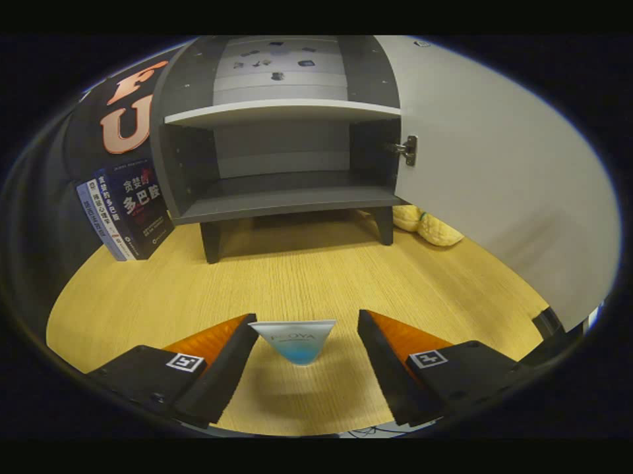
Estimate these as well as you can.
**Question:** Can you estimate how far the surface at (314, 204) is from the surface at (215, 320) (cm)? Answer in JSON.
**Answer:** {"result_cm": 16.5}

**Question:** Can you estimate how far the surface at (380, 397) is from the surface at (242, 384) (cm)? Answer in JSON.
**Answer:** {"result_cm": 10.4}

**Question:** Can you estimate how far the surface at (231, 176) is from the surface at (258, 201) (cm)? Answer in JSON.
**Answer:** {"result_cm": 14.2}

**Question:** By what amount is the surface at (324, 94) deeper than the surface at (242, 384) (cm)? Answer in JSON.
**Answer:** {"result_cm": 13.1}

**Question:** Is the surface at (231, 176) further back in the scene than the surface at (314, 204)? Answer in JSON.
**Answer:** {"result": true}

